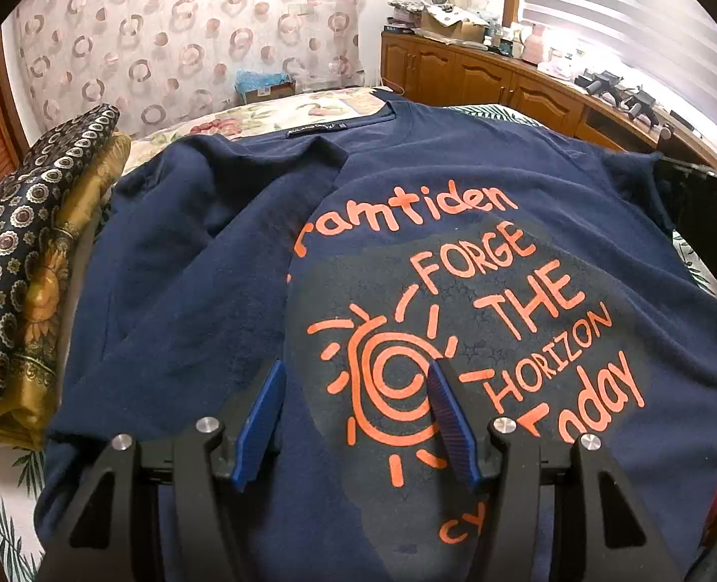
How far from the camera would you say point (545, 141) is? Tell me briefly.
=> I'd say 11.1 in.
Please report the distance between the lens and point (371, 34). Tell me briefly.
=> Estimated at 62.6 in.
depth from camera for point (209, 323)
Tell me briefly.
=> I'd estimate 4.4 in.
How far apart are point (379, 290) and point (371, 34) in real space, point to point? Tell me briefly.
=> 89.5 in
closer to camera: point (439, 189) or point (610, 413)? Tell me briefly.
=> Should be point (610, 413).
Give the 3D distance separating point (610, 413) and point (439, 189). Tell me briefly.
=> That's roughly 6.9 in.
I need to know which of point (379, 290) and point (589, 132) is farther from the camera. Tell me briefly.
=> Point (589, 132).
